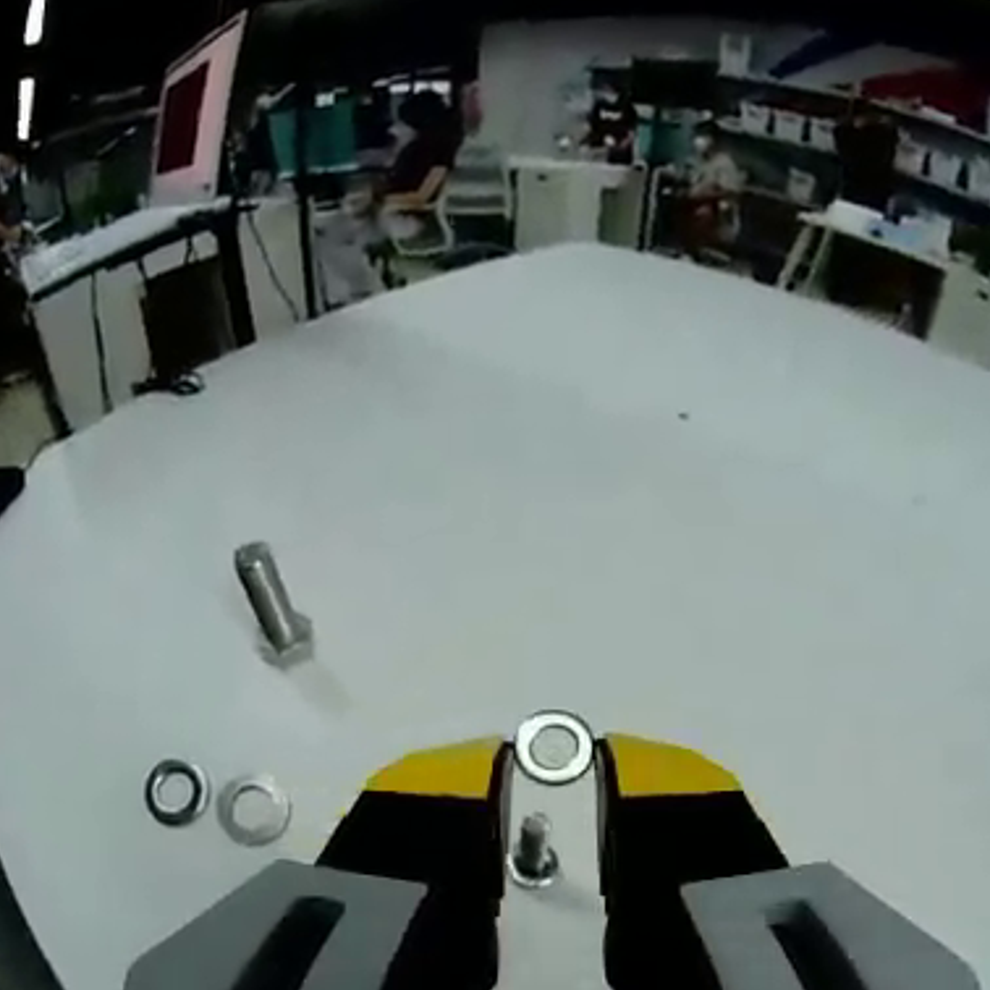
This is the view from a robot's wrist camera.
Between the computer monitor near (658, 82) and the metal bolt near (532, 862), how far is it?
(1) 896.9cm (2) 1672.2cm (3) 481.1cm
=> 3
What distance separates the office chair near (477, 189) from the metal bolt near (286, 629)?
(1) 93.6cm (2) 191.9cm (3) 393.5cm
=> 3
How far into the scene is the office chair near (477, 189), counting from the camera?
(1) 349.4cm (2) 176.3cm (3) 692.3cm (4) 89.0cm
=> 1
